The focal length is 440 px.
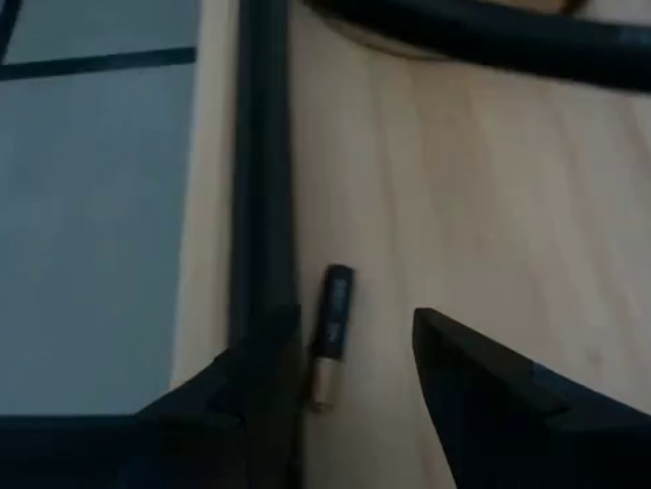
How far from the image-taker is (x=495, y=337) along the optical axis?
128 millimetres

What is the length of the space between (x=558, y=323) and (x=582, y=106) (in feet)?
0.258

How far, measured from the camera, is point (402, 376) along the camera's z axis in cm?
12.5

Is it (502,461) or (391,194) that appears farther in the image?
(391,194)

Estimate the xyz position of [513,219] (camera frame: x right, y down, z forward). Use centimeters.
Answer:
(6.0, -0.8, 14.2)

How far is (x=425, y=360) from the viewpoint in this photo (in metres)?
0.098

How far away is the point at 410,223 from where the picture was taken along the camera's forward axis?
143 mm

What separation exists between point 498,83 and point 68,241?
0.988m

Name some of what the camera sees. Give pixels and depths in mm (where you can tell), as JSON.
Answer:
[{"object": "black rail", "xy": [262, 177]}, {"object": "dark battery", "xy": [332, 334], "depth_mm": 127}]

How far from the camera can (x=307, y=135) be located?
159mm

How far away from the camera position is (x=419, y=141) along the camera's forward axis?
156 millimetres

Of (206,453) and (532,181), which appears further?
(532,181)

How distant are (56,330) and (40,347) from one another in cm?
4.1

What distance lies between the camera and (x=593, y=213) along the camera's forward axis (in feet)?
0.465

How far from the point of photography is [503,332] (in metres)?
0.129

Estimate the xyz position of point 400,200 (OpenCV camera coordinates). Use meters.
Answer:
(0.025, -0.015, 0.147)

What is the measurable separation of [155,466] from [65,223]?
42.24 inches

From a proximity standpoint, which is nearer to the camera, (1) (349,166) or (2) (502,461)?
(2) (502,461)
